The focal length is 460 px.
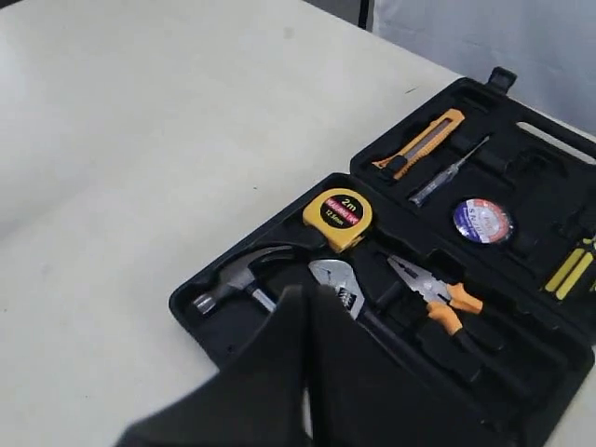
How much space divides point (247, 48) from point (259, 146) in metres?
0.21

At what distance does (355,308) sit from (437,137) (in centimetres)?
23.5

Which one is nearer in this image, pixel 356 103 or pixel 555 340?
pixel 555 340

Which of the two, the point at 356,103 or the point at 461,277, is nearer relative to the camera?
the point at 461,277

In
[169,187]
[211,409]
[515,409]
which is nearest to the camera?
[211,409]

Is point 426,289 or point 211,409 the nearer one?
point 211,409

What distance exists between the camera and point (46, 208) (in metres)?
0.48

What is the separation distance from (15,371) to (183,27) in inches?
20.90

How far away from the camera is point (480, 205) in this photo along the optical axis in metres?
0.45

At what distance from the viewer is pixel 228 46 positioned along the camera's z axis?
0.68 metres

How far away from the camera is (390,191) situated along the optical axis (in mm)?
464

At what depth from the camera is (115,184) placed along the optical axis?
50.3cm

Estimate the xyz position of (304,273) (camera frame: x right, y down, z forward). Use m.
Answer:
(0.008, 0.064, 0.410)

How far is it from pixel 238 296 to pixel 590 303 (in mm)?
298

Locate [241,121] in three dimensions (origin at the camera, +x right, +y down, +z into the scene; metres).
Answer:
(-0.068, -0.101, 0.573)

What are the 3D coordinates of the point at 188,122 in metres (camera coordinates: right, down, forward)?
(-0.134, -0.099, 0.571)

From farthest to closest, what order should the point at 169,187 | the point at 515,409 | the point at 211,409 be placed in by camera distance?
the point at 169,187 > the point at 515,409 > the point at 211,409

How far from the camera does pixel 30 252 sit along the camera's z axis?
17.51 inches

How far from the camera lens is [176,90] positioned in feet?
2.01

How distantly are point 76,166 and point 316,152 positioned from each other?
10.69 inches

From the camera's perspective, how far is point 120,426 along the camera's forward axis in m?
0.34

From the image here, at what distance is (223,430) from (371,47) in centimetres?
68.8

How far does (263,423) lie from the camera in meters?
0.06
